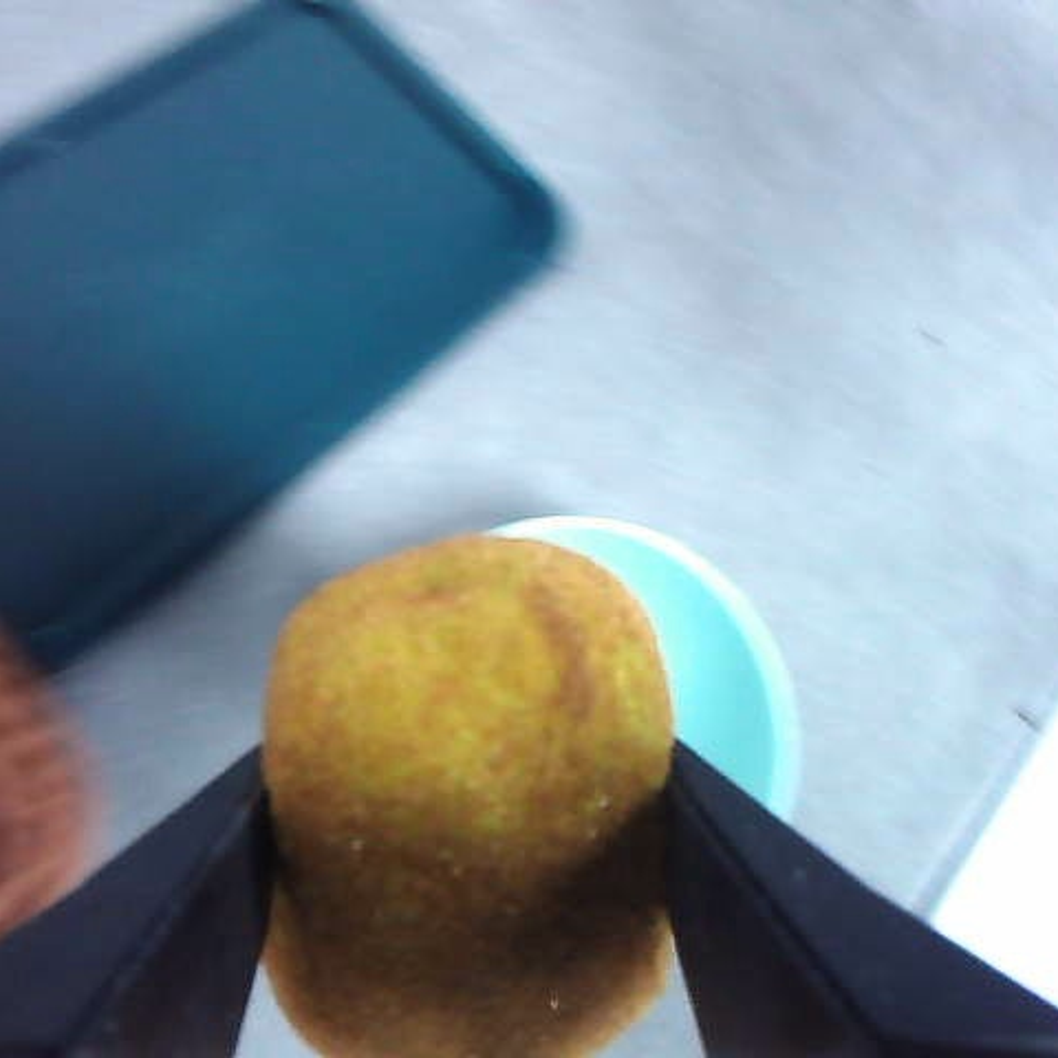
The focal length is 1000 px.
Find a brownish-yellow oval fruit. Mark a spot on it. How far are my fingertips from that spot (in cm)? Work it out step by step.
Where the fingertips would meet: pixel (478, 770), depth ~ 12.3 cm
Brownish-yellow oval fruit: pixel (466, 743), depth ~ 10.4 cm
Forward = object depth - fingertip depth = 10.4 - 12.3 = -1.9 cm
Right of the fingertips ~ -0.1 cm
Down from the fingertips ~ -0.7 cm
Total distance = sqrt(forward**2 + right**2 + down**2) = sqrt((-1.9)**2 + (-0.1)**2 + (-0.7)**2) = 2.0 cm
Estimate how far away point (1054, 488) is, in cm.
41.3
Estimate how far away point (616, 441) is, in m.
0.374
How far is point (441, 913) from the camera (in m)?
0.104
